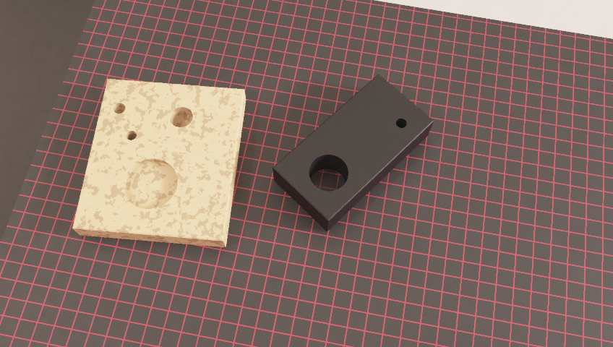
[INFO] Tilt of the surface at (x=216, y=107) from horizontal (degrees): 0
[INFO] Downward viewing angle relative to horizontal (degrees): 68
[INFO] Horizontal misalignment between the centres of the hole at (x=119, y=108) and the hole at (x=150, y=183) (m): 0.045
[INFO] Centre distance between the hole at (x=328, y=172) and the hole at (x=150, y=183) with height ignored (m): 0.086
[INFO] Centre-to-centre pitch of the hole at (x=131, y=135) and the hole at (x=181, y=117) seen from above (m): 0.026
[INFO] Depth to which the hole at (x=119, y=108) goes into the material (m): 0.005
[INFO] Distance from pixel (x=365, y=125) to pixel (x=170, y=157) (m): 0.097
